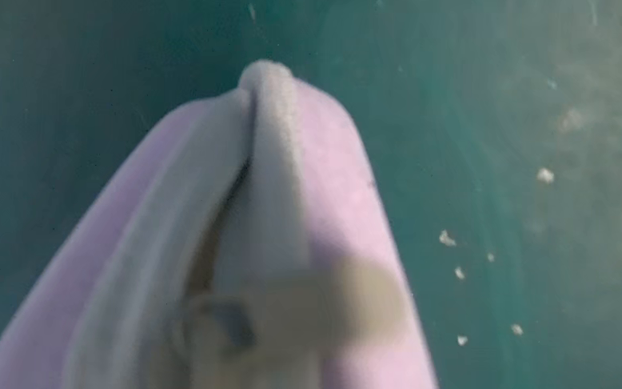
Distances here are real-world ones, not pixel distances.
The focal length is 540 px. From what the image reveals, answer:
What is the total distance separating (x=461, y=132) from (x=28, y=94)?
15.1 cm

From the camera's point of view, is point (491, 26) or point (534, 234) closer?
point (491, 26)

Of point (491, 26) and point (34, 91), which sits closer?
point (491, 26)

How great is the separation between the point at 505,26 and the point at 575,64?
0.77 inches

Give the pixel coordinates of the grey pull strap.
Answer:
[354,295]

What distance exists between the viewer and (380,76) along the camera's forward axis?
6.42 inches

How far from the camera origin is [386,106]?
16.6 cm

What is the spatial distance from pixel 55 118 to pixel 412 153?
127 millimetres

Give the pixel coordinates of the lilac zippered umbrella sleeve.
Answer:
[354,378]

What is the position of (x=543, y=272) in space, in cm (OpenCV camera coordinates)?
(6.7, 2.1, 18.0)

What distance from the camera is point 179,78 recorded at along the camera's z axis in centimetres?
17.3

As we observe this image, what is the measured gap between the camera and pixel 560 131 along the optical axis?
0.532 ft

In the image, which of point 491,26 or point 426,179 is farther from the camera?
point 426,179

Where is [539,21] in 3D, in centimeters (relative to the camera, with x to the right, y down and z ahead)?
(5.8, -4.3, 15.1)

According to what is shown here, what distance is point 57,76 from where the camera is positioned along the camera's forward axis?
0.589ft

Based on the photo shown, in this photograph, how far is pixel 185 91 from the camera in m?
0.175

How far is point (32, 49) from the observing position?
17.7 centimetres

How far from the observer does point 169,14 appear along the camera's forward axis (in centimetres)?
16.5

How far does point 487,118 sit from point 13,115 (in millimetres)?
166
